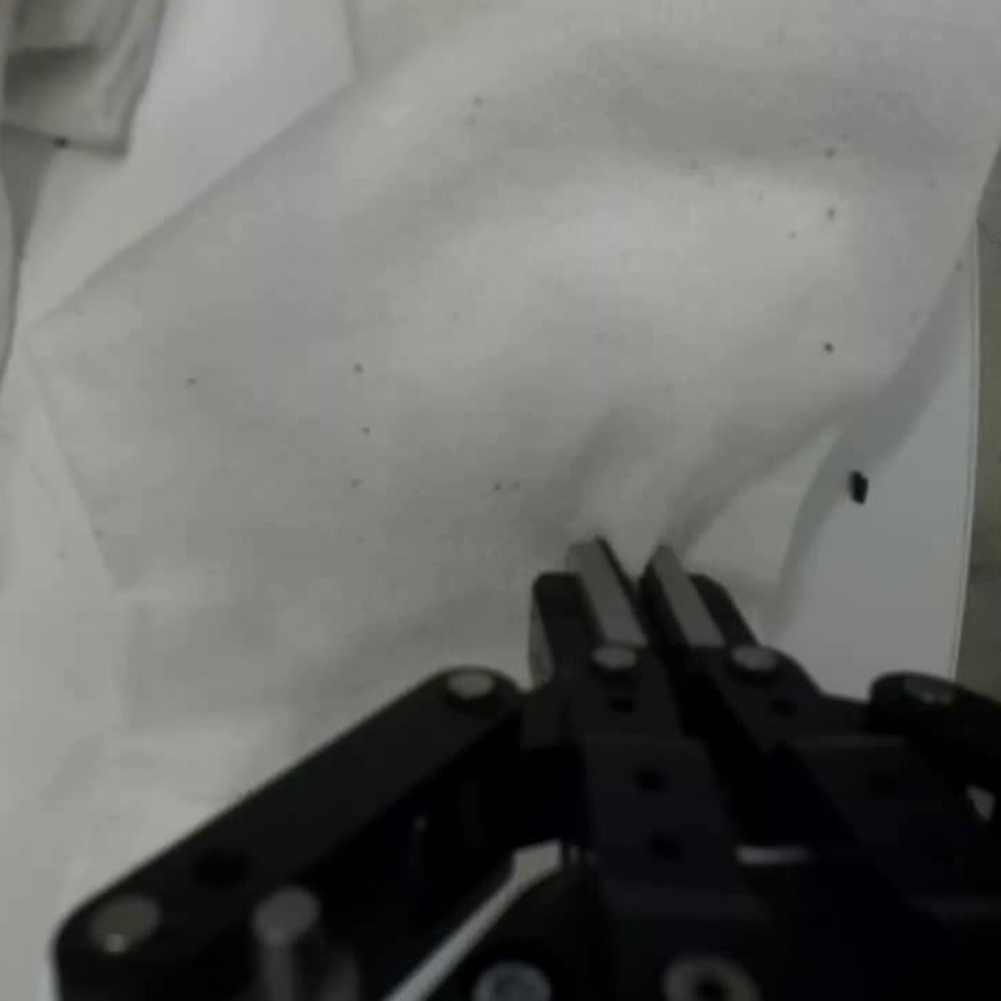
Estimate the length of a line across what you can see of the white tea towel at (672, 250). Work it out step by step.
Physical span ≈ 16.3 cm
Opposite edges: (72, 461), (1000, 136)
Span in the image = √((1000 - 72)² + (461 - 136)²) = 983 px
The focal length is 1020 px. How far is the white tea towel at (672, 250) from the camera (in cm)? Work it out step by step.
Depth = focal length · physical span / span in the image = 1020 · 16.3 / 983 = 16.9 cm
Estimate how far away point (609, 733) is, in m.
0.11
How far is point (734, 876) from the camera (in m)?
0.09
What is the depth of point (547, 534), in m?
0.18
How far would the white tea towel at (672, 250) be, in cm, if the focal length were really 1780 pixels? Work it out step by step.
Depth = focal length · physical span / span in the image = 1780 · 16.3 / 983 = 29.5 cm
